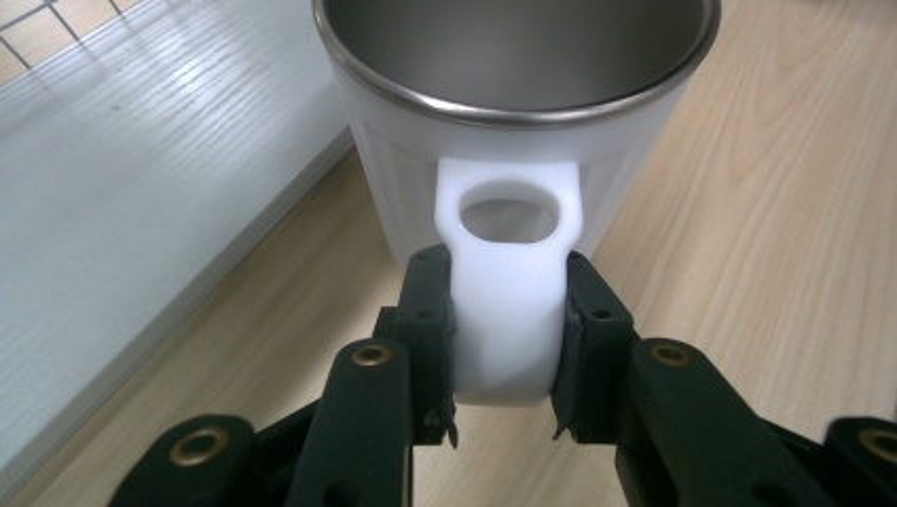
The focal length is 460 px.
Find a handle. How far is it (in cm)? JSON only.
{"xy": [506, 339], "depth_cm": 8.0}
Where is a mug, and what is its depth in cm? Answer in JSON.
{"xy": [515, 182], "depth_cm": 9.2}
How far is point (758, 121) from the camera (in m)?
0.21
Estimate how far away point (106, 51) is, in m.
0.22
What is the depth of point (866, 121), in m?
0.21
